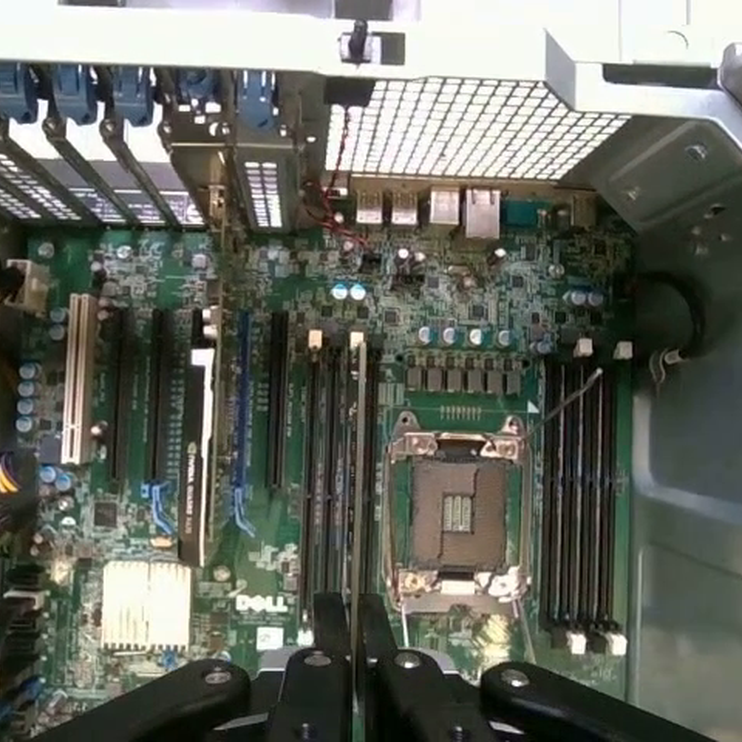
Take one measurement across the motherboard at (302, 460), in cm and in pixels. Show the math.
Physical size ≈ 30.7 cm
Edges: (37, 477), (629, 441)
Size in the image = √((629 − 37)² + (477 − 441)²) = 593 px
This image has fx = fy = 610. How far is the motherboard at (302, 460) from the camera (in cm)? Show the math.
Depth = focal length × physical size / size in the image = 610 × 30.7 / 593 = 31.6 cm
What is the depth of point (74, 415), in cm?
30.5
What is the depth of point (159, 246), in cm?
32.2
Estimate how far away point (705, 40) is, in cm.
18.9
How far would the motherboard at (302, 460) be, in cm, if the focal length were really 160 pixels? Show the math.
Depth = focal length × physical size / size in the image = 160 × 30.7 / 593 = 8.3 cm
